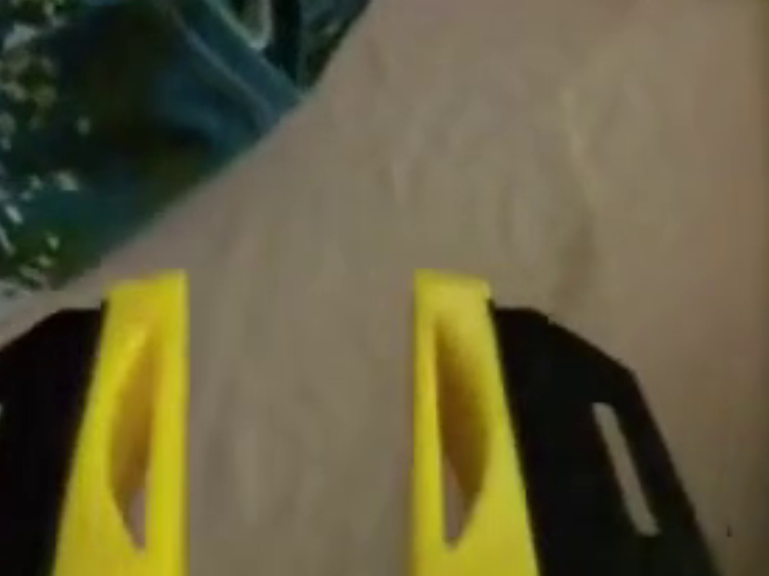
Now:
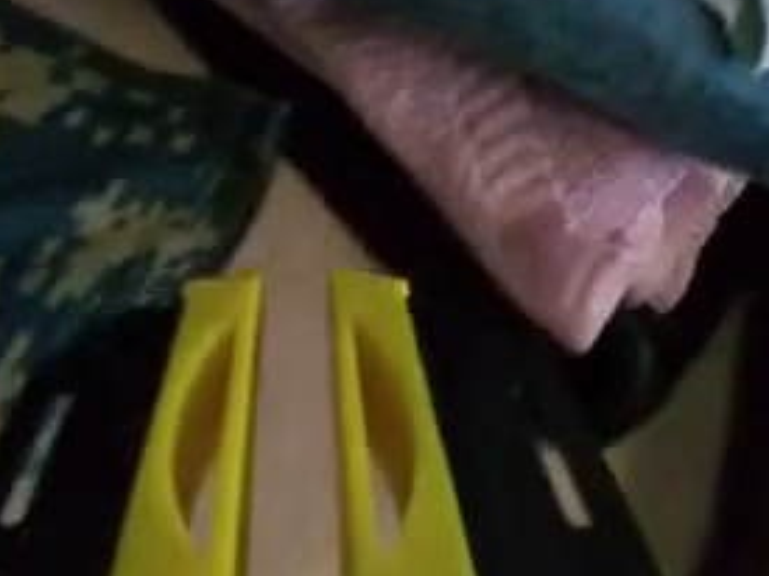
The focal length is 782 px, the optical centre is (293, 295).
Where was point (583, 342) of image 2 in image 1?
out of view
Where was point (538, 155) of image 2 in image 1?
out of view
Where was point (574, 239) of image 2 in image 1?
out of view
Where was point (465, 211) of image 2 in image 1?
out of view
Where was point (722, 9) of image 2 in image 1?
out of view
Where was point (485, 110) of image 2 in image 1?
out of view
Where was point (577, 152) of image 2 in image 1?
out of view
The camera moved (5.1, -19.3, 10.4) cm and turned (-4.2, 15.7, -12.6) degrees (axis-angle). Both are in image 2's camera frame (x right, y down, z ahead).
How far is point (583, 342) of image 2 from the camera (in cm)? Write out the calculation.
Match in image 1: out of view, so can't triangulate
Depth by eye: about 23.9 cm
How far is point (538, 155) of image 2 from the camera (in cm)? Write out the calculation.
Match in image 1: out of view, so can't triangulate
Depth by eye: about 24.8 cm
